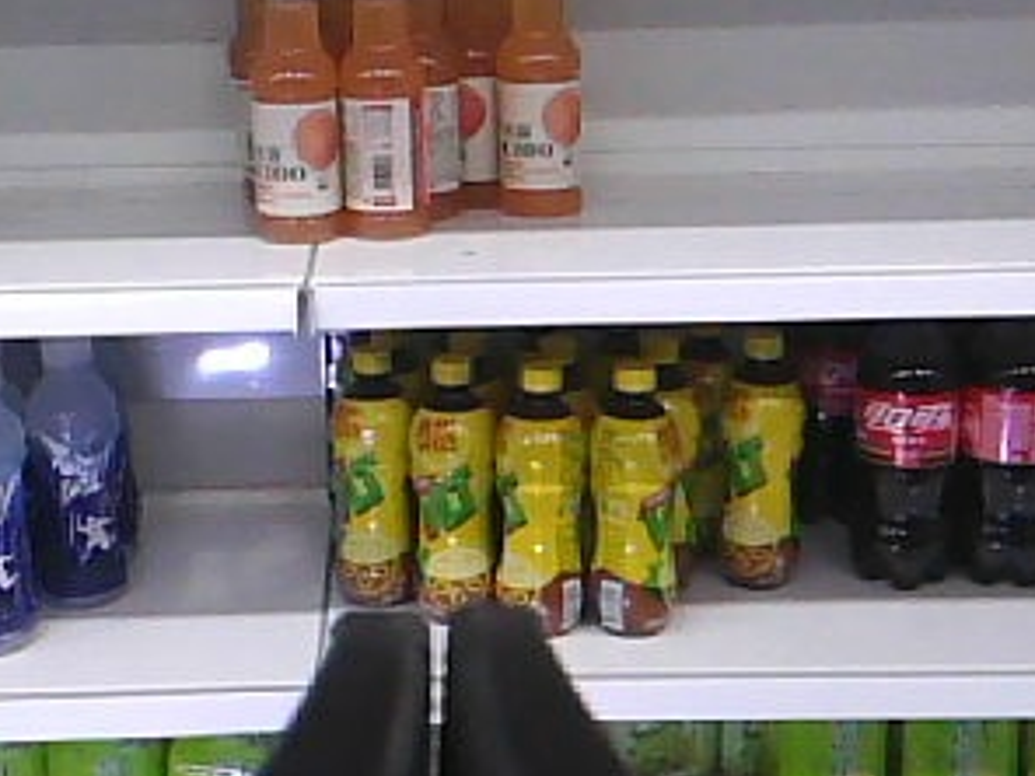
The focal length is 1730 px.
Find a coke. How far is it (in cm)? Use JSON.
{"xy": [910, 389], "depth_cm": 109.1}
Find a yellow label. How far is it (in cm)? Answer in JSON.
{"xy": [365, 424], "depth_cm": 108.3}
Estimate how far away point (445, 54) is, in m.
1.078
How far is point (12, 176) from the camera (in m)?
1.494
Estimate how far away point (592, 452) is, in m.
1.066
